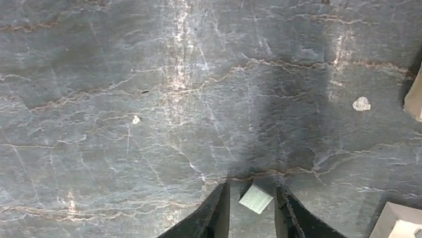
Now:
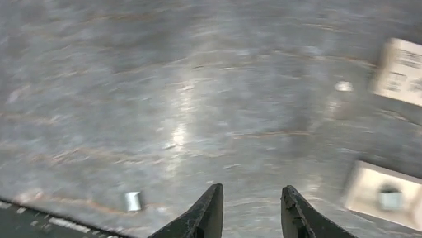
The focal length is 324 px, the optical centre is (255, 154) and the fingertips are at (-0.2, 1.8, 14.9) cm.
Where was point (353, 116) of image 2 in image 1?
[376, 144]
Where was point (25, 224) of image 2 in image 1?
out of view
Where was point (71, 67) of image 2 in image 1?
out of view
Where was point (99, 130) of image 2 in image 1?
[28, 183]
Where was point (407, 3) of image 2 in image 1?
out of view
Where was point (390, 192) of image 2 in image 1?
out of view
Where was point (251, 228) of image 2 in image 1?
out of view
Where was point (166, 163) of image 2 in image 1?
[127, 217]
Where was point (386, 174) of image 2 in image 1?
out of view
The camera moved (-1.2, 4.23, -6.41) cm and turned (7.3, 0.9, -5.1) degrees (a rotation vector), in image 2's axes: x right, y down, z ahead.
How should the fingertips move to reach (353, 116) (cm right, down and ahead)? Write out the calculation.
Same point in image 1: (376, 144)
Lens distortion: small
With the camera's turn undone = (376, 144) rotated by (-7.3, -0.9, 5.1) degrees = (370, 196)
Parallax in y = 196 - 116 = 80 px
Pixels from centre = 196 - 154 = 42 px
Depth = (focal length * move down - pixels from centre * move ahead) / parallax = (324 * 4.23 - 42 * (-6.41)) / 80 = (1370.52 - (-269.22)) / 80 = 1639.74 / 80 = 20.5 cm
Right of the camera = (x - centre x) * depth / focal length = (353 - 255) * 20.5 / 324 = 6.2 cm
Down from the camera = (y - centre y) * depth / focal length = (116 - 154) * 20.5 / 324 = -2.4 cm
Offset = (right, down, depth) - fingertips = (6.2, -2.4, 20.5) - (-0.2, 1.8, 14.9) = (6.4, -4.2, 5.6) cm
Between the fingers? no
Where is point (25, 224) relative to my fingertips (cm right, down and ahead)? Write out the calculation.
Same point in image 1: out of view, so can't triangulate
Depth ~ 25.6 cm
Right of the camera ~ -18.4 cm
Down from the camera ~ 5.6 cm
Offset = (right, down, depth) - fingertips = (-18.4, 5.6, 25.6) - (-0.2, 1.8, 14.9) = (-18.2, 3.8, 10.7) cm
Between the fingers? no
